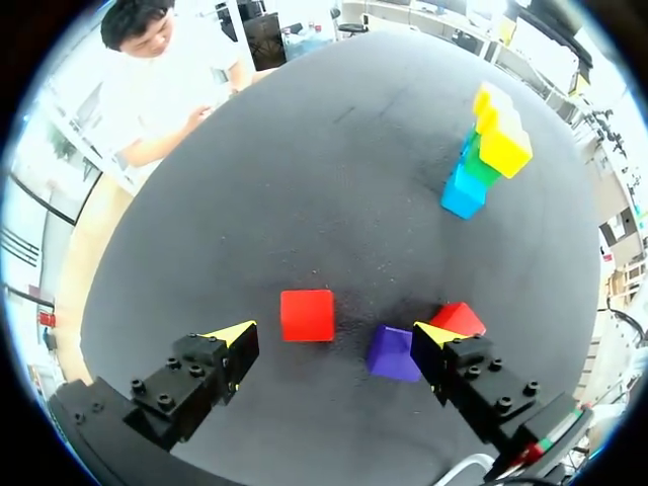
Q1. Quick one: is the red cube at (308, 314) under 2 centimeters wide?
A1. no

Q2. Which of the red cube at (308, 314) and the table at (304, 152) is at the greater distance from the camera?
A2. table

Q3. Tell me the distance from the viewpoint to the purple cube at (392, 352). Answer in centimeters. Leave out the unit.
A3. 11.0

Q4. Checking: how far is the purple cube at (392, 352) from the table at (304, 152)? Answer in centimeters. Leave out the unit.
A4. 18.4

